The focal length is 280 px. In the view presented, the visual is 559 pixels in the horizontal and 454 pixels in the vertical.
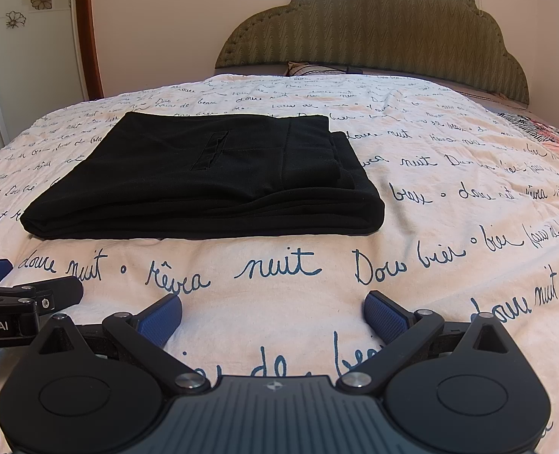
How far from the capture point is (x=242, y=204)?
0.645 feet

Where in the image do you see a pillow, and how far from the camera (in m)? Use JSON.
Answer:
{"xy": [315, 67], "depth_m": 1.217}

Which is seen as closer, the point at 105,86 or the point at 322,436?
the point at 322,436

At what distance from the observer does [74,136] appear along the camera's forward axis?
1.336ft

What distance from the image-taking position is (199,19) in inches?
48.23

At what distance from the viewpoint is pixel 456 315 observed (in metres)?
0.138

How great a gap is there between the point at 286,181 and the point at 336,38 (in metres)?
1.499

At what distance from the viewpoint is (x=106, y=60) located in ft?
4.253

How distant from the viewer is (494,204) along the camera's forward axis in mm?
214

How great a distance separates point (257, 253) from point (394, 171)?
16.6 centimetres

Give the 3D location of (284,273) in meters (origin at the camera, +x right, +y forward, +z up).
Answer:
(0.003, 0.170, -0.028)

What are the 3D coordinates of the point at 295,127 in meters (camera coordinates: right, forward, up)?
(0.017, 0.294, 0.107)

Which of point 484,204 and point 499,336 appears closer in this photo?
point 499,336

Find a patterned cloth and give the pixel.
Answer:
[543,136]

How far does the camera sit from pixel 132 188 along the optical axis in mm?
195

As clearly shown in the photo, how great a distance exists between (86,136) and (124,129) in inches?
6.48

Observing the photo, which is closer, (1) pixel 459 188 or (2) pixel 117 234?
(2) pixel 117 234

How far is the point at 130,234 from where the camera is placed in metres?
0.195

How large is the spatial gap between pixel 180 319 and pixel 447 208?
0.216 meters
